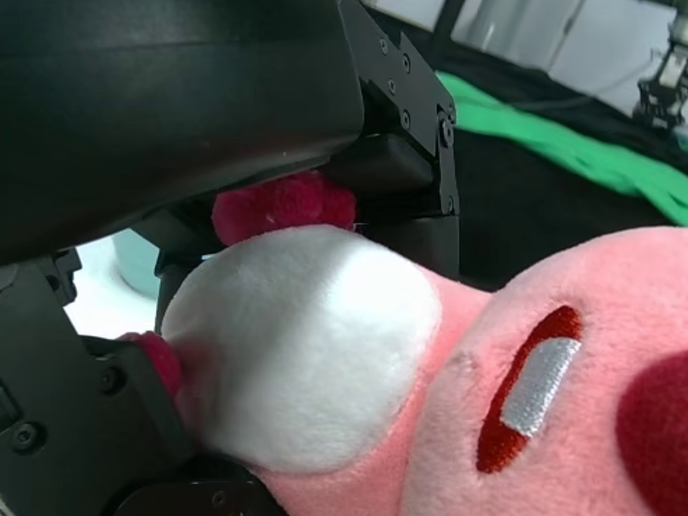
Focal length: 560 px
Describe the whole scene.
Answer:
A black robotic gripper is around a pink plush toy with a white patch and dark pink parts. The toy's face, with a shiny red and silver eye, is at the right. Behind it are a black surface, a strip of bright green material and some pale panels.
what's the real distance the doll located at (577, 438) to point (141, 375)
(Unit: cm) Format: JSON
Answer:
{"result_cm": 6.6}
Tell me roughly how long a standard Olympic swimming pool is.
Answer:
About 50 metres
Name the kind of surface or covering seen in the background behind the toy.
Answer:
A black covering with green material on it
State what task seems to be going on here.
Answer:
A robotic gripper seems to be grasping or handling a plush toy.
